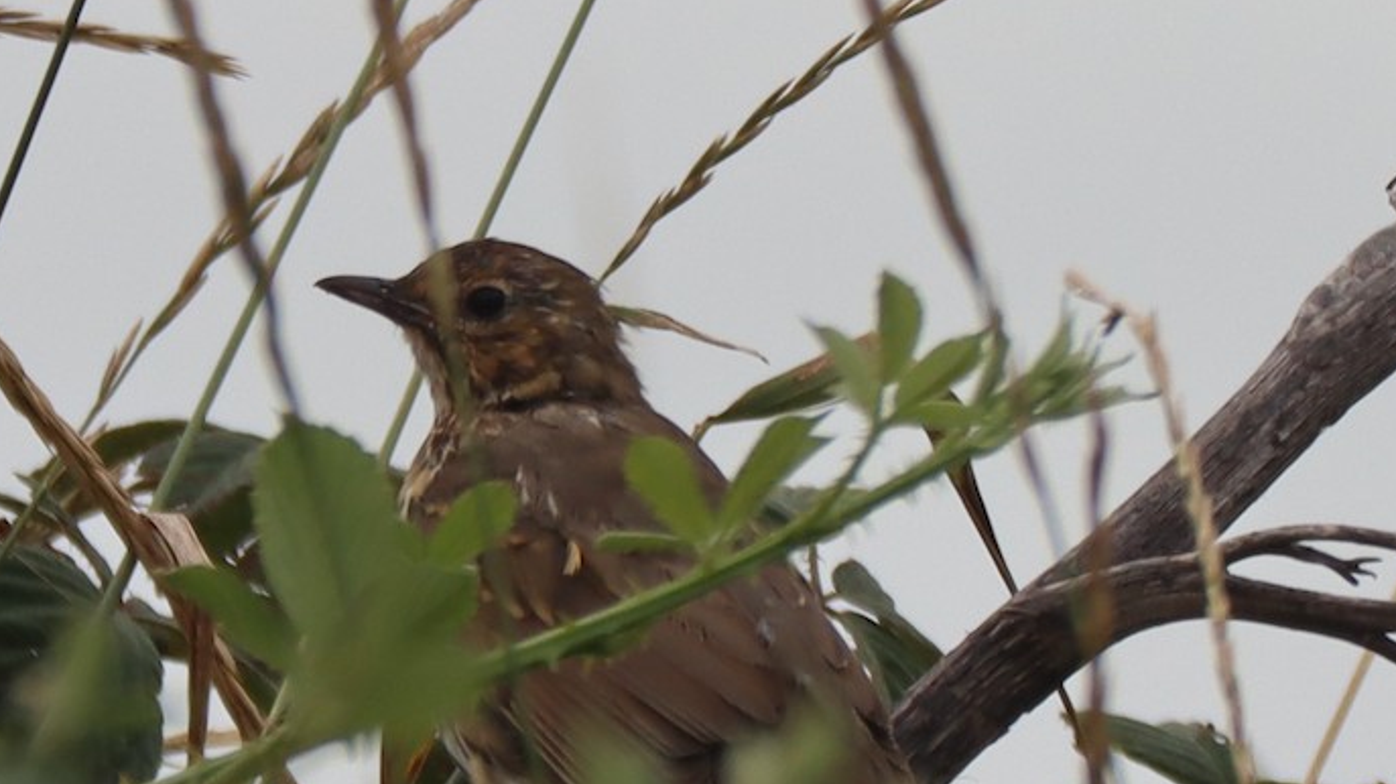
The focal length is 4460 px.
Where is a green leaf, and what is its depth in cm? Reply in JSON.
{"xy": [17, 648], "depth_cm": 93.1}
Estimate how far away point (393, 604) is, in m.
0.641
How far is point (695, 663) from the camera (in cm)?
135.1
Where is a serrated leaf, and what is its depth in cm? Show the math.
Location: (358, 592)
Opposite edges: (287, 427), (419, 734)
Size in the image = sqrt((419 - 287)^2 + (734 - 427)^2) = 334 px
Real size ≈ 4.8 cm
Distance from the camera = focal length * real size / size in the image = 4460 * 4.8 / 334 = 64.1 cm
